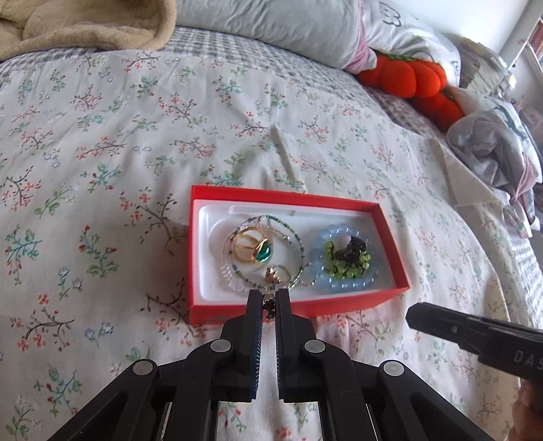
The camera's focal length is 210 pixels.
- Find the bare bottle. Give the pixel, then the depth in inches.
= Not found.
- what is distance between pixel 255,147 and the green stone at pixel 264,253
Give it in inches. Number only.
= 7.6
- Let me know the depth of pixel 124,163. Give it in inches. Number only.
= 8.8
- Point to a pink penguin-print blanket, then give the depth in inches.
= Not visible.
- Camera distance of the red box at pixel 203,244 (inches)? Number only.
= 6.9
